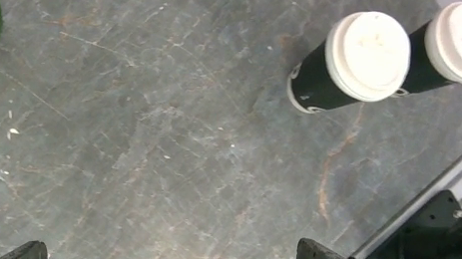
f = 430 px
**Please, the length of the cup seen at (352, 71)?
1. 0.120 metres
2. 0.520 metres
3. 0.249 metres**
1

